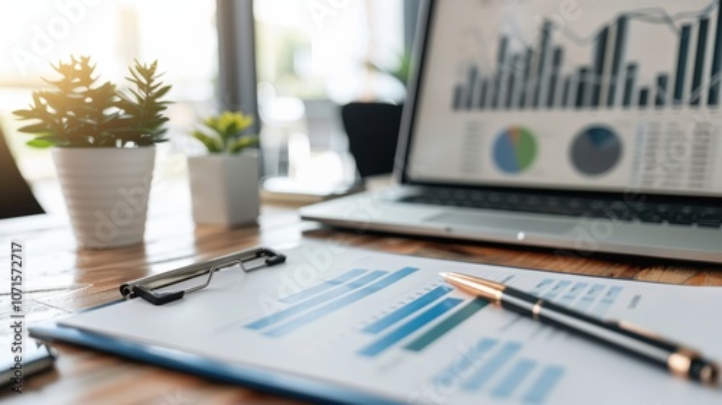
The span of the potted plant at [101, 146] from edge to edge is 4.5 in.
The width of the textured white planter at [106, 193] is 3.3 in.
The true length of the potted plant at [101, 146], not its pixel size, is 6.3 in.
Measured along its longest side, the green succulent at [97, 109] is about 5.0 in.
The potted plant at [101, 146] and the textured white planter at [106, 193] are 1.5 in apart.
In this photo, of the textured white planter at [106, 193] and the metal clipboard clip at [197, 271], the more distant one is the textured white planter.
